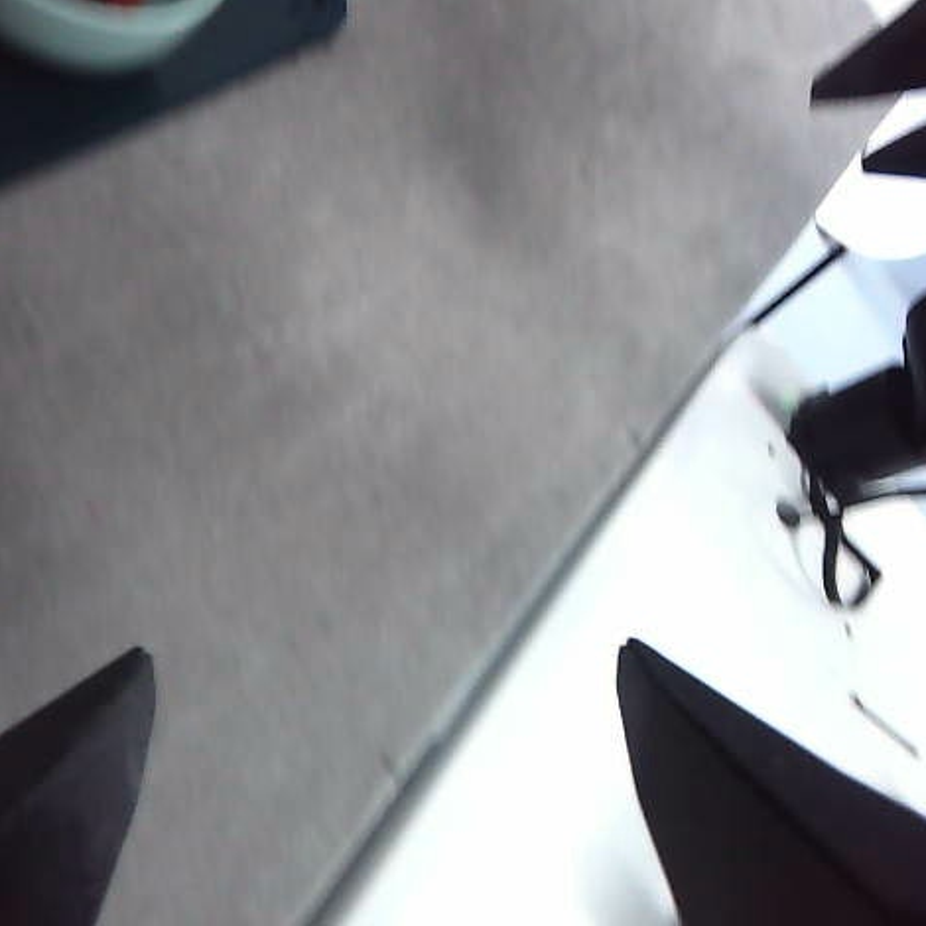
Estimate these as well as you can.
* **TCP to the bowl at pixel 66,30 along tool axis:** 244 millimeters
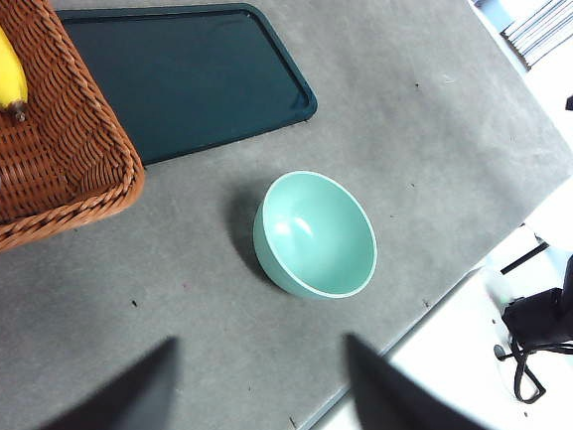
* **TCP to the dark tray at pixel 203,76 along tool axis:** 394 millimeters
